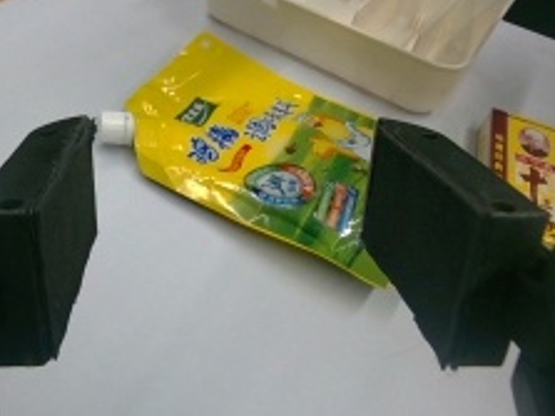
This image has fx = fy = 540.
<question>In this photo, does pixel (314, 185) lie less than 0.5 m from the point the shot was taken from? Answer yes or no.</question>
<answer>yes</answer>
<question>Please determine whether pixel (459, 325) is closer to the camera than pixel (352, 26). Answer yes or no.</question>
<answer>yes</answer>
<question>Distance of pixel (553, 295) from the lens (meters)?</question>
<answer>0.078 m</answer>
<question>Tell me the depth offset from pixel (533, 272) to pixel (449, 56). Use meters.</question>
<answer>0.397 m</answer>
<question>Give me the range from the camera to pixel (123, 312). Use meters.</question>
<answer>0.260 m</answer>
